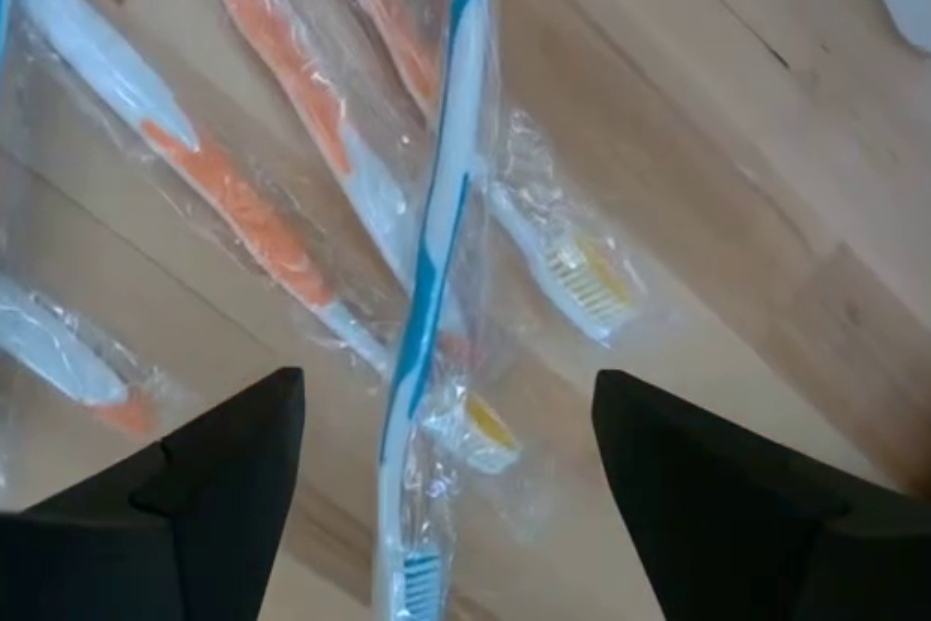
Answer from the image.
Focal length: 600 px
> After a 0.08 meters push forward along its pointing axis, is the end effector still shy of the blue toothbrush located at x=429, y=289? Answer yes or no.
No.
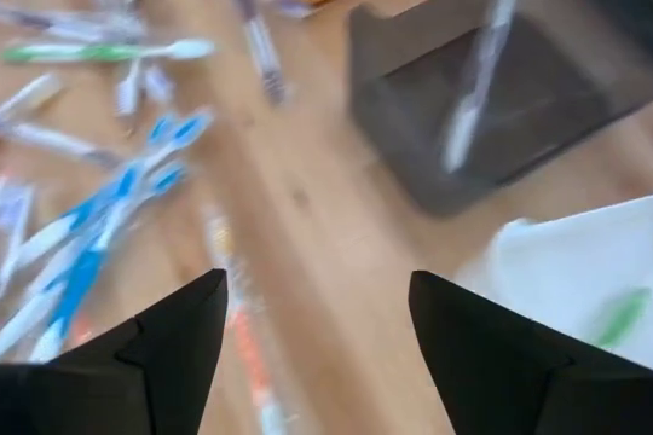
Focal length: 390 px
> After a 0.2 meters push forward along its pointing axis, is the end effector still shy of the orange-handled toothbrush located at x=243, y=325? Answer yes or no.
No.
